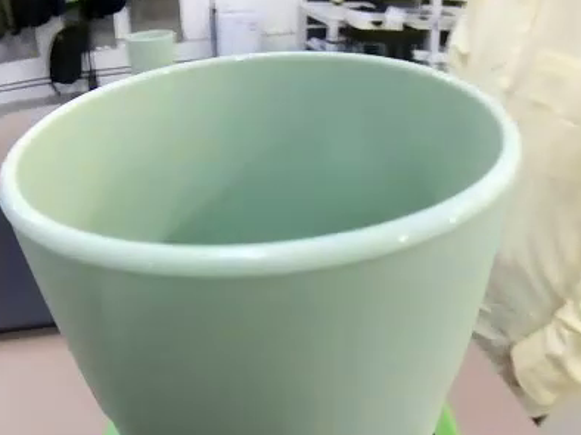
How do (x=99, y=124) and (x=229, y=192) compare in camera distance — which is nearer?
(x=99, y=124)

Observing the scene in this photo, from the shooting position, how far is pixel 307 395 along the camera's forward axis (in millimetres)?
62

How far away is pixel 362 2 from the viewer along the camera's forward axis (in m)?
3.71

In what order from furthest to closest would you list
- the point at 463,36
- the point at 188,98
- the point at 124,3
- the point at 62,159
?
the point at 124,3
the point at 463,36
the point at 188,98
the point at 62,159

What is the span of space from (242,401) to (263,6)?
449.7 cm

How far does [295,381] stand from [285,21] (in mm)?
4557

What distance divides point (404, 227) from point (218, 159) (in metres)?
0.07

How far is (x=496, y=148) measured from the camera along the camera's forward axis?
0.07m

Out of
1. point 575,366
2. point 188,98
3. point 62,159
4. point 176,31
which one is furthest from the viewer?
point 176,31

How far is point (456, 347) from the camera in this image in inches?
2.90

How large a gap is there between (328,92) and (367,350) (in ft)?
0.22

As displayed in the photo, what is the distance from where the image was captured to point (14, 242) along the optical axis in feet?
1.90

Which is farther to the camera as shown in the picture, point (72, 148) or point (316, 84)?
point (316, 84)

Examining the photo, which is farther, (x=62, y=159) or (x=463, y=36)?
(x=463, y=36)

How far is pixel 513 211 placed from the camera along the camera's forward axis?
25.43 inches

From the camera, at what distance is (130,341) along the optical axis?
2.31 inches

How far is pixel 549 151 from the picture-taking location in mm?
587

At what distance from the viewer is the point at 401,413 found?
7.2cm

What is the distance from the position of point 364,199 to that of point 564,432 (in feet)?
5.43

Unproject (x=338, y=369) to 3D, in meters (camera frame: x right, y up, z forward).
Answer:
(0.006, -0.017, 0.060)

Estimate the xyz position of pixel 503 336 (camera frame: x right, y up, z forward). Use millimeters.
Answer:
(303, -165, 703)

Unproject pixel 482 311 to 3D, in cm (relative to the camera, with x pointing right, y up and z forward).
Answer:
(27.2, -13.0, 71.4)

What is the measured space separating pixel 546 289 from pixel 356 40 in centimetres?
273.0
